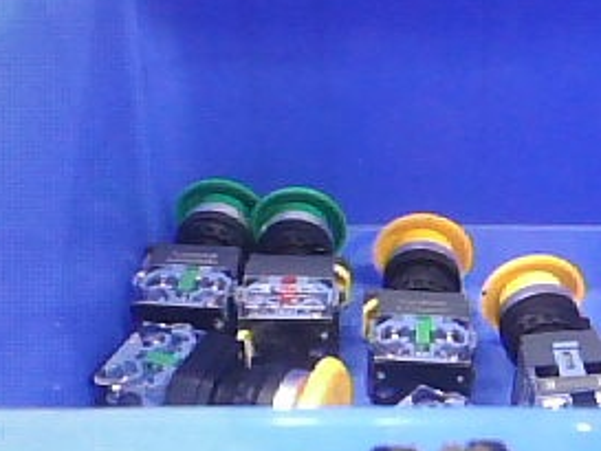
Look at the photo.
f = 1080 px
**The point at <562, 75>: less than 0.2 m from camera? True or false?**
false

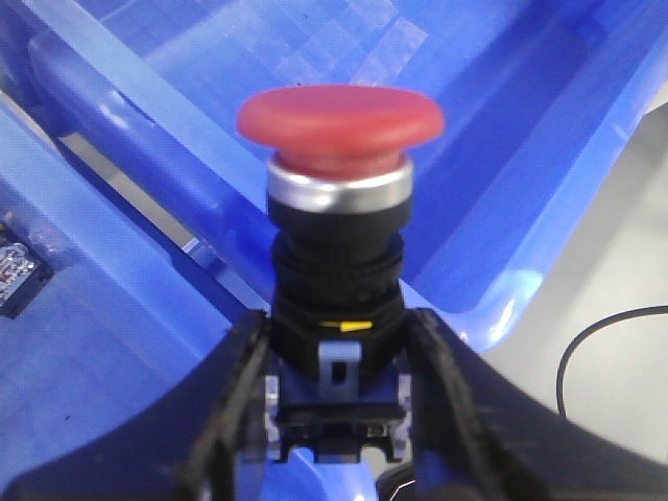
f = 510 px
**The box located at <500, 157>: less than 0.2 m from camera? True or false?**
false

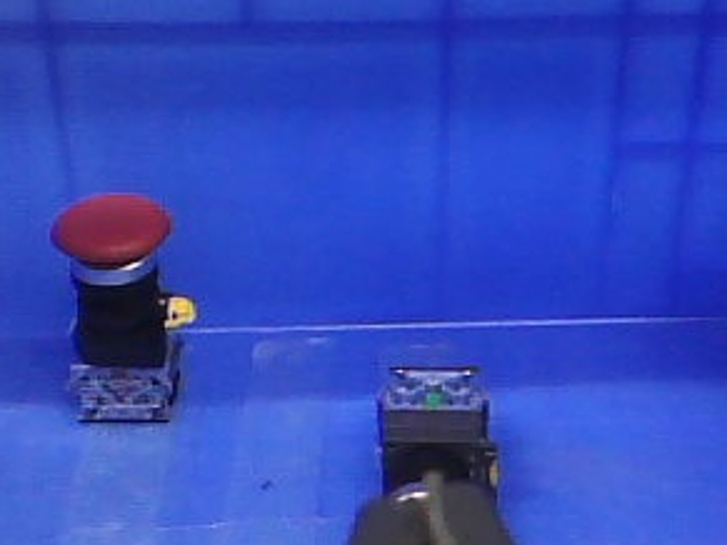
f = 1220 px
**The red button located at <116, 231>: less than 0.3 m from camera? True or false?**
false

